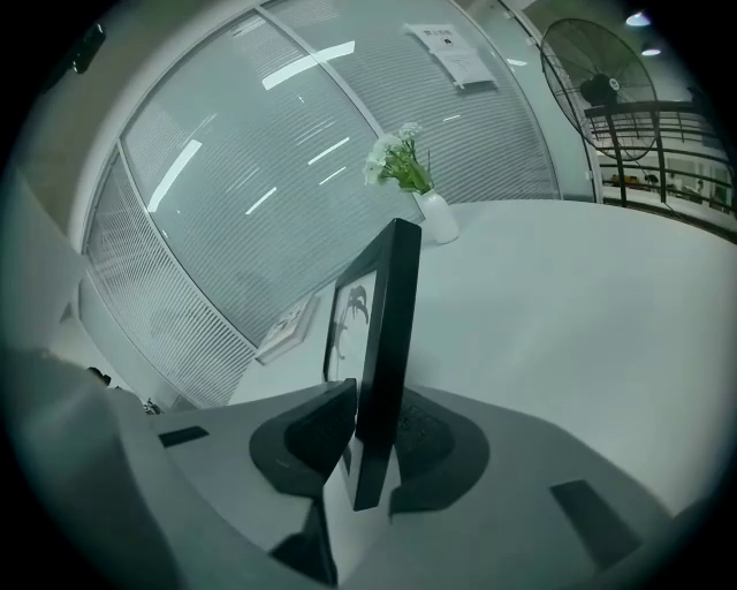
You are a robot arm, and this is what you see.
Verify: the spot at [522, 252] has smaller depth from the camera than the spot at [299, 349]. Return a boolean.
true
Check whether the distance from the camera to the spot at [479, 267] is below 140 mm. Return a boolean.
false
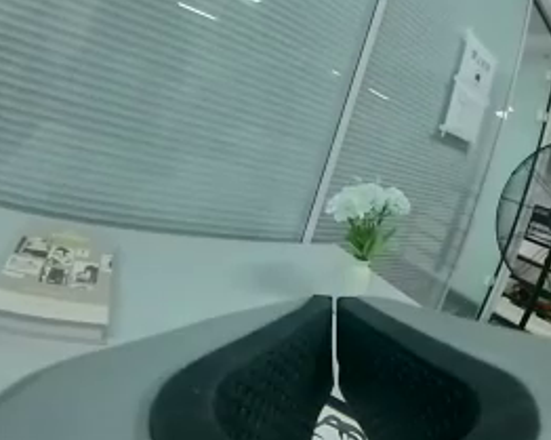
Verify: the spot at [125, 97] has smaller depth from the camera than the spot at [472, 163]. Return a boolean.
true
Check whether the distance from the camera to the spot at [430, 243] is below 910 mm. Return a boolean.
false
